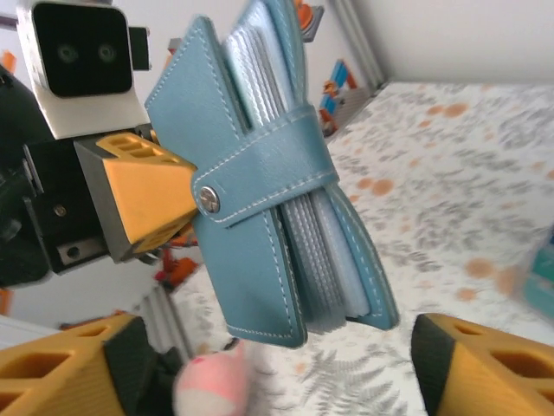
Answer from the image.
The camera is separated from pixel column 369, row 399 by 0.38 meters.
Of pixel column 399, row 70 and pixel column 245, row 92, the one in front from the camera's view is pixel column 245, row 92.
The camera's distance to pixel column 210, row 262 comes out to 0.13 meters.
The depth of pixel column 351, row 267 is 0.09 meters.
The distance between the lens and pixel column 26, row 124 is 0.21 meters.
Pixel column 537, row 166 sits 0.45 meters from the camera.
